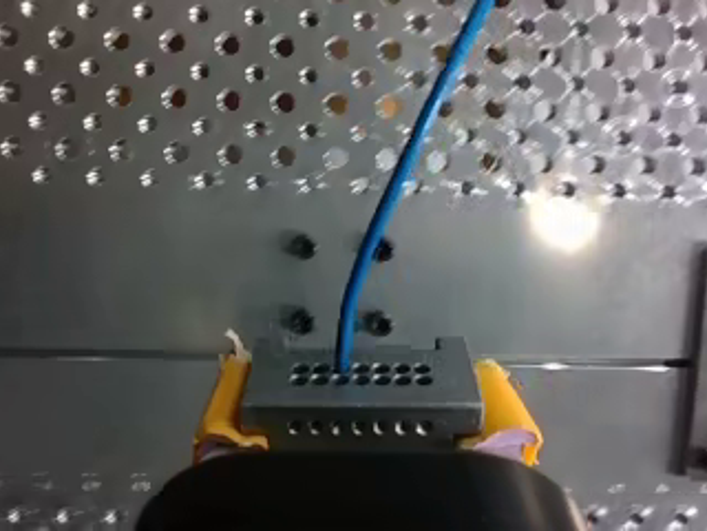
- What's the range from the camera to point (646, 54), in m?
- 0.26 m from the camera.
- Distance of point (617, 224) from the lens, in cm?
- The depth is 26 cm.
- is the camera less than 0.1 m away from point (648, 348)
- No.
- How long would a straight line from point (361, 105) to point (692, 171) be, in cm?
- About 13 cm.
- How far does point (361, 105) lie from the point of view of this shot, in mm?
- Estimated at 254 mm.
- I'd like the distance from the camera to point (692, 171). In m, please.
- It's roughly 0.26 m from the lens.
